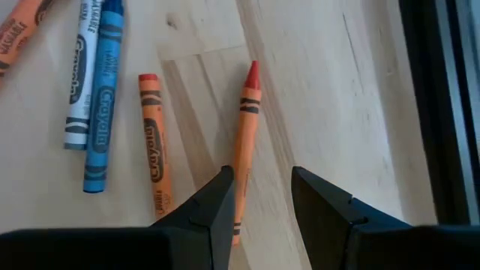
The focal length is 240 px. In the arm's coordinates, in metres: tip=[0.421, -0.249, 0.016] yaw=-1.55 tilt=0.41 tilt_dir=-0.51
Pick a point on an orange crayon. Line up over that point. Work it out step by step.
Orange crayon: pixel (245, 142)
Spot straight below the gripper: (257, 170)
Offset right in the image ~ -0.008 m
Offset up in the image ~ 0.014 m
Image right, in the arm's axes = (cos(yaw), sin(yaw)) = (cos(-1.55), sin(-1.55)) = (0.021, -1.000)
Image up, in the arm's axes = (-sin(yaw), cos(yaw)) = (1.000, 0.021)
Move = offset right * image right + offset up * image up = -0.008 * (0.021, -1.000) + 0.014 * (1.000, 0.021) = (0.014, 0.008) m
Goal = tip + move = (0.421, -0.249) + (0.014, 0.008) = (0.435, -0.241) m
Distance to move = sqrt(0.014**2 + 0.008**2) = 0.016 m
Lined up before the move (within 0.02 m)? 0.016 < 0.02, so yes
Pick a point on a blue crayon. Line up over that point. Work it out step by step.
Blue crayon: pixel (101, 106)
Spot straight below the gripper: (257, 170)
Offset right in the image ~ -0.070 m
Offset up in the image ~ 0.030 m
Image right, in the arm's axes = (cos(yaw), sin(yaw)) = (cos(-1.55), sin(-1.55)) = (0.021, -1.000)
Image up, in the arm's axes = (-sin(yaw), cos(yaw)) = (1.000, 0.021)
Move = offset right * image right + offset up * image up = -0.070 * (0.021, -1.000) + 0.030 * (1.000, 0.021) = (0.029, 0.071) m
Goal = tip + move = (0.421, -0.249) + (0.029, 0.071) = (0.450, -0.178) m
Distance to move = sqrt(0.029**2 + 0.071**2) = 0.077 m
Lined up before the move (within 0.02 m)? 0.077 >= 0.02, so no
